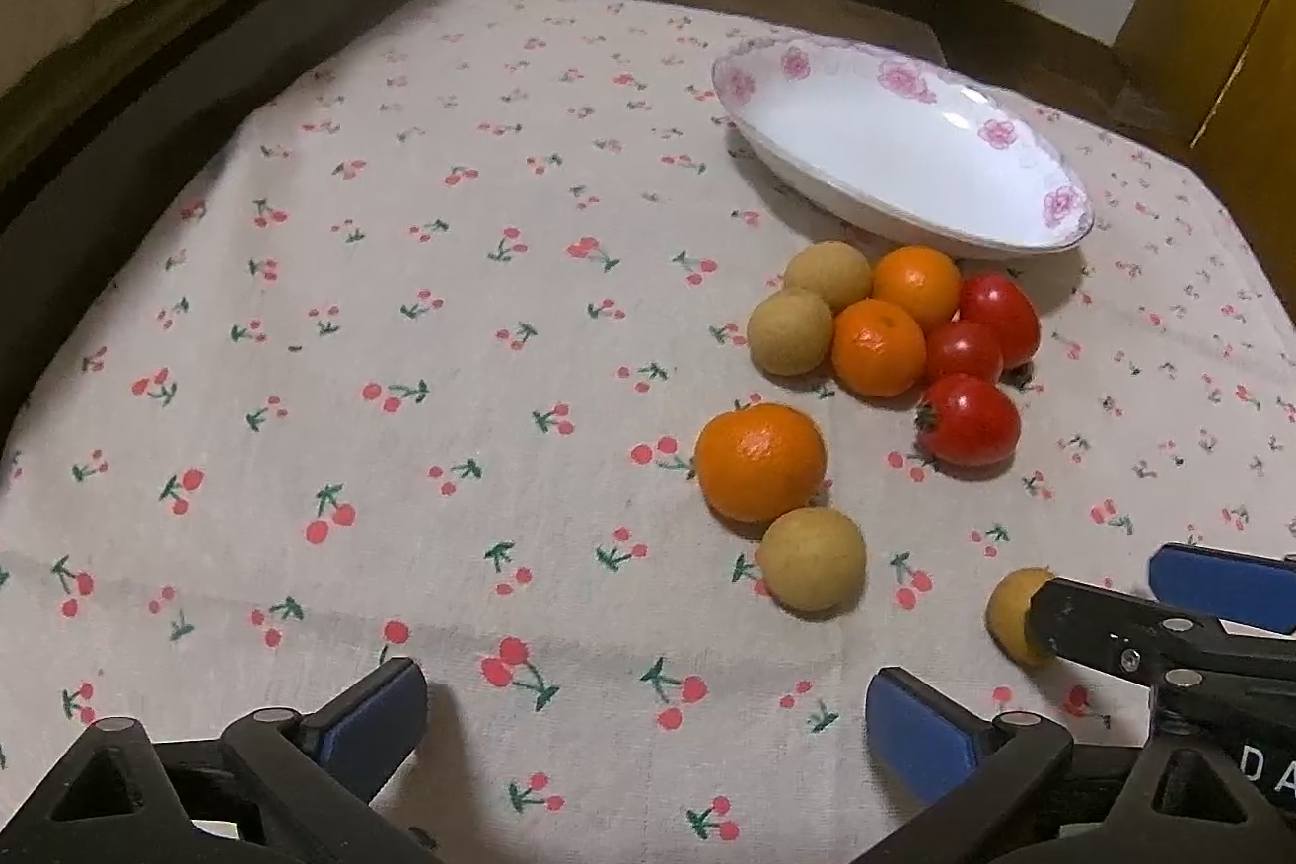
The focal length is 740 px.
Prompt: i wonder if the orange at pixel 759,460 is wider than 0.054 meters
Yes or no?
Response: no

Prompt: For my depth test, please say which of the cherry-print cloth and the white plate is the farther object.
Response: The white plate is the farther one.

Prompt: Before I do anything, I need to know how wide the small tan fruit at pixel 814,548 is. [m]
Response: About 0.027 meters.

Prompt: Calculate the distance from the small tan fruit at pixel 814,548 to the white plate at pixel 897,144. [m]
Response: Around 0.264 meters, point to point.

